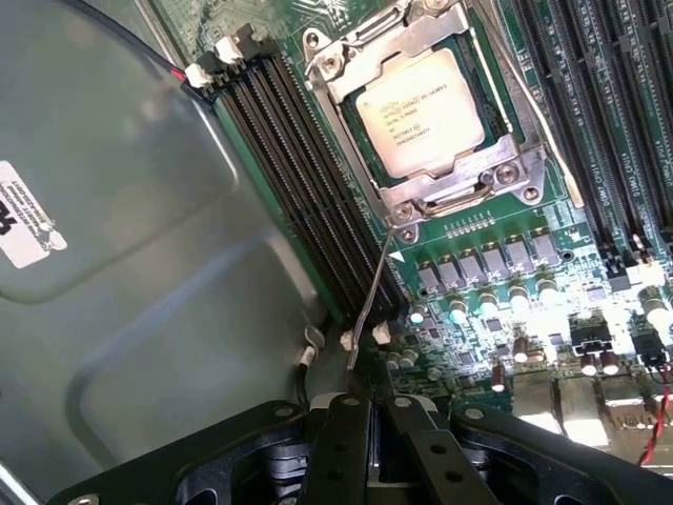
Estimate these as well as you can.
What's the camera's distance to the white sticker at x=26, y=216?
A. 0.125 m
B. 0.199 m
A
Estimate how far from the lens the surface at x=579, y=259 is.
A. 0.085 m
B. 0.176 m
B
How much farther away does the surface at x=478, y=250 sit than the cpu at x=421, y=110?
A. 0.007 m
B. 0.014 m
C. 0.027 m
D. 0.004 m
C
Tell me: the surface at x=439, y=167 or the surface at x=211, y=472, which is nearer the camera?
A. the surface at x=211, y=472
B. the surface at x=439, y=167
A
What's the camera depth reading for the surface at x=276, y=418?
A. 0.023 m
B. 0.011 m
C. 0.049 m
D. 0.100 m
D
What is the direct line distance between the surface at x=439, y=167 and the surface at x=579, y=259?
A. 0.299 m
B. 0.147 m
C. 0.072 m
C
Please estimate how far the cpu at x=421, y=110 lies from the white sticker at x=26, y=216.
A. 0.142 m
B. 0.311 m
A
What's the distance from my viewpoint to the surface at x=522, y=352?
A. 0.042 m
B. 0.198 m
C. 0.019 m
D. 0.091 m
B
